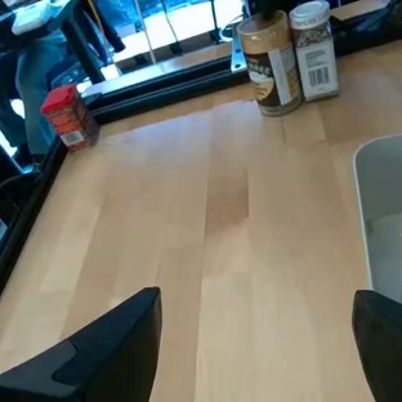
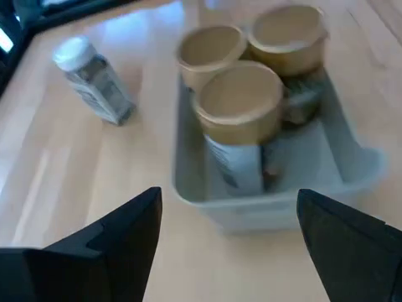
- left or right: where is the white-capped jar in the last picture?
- left
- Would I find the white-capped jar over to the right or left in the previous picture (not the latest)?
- right
